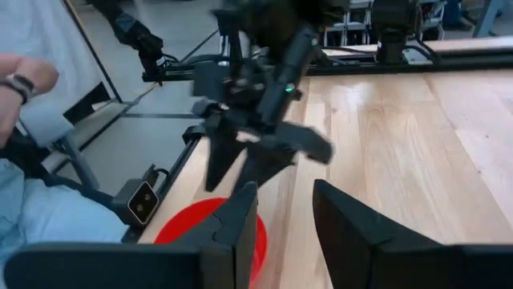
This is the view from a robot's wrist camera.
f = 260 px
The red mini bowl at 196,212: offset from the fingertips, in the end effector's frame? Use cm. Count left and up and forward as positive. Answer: (8.1, -12.2, 15.8)
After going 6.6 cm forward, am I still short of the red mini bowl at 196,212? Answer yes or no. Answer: yes
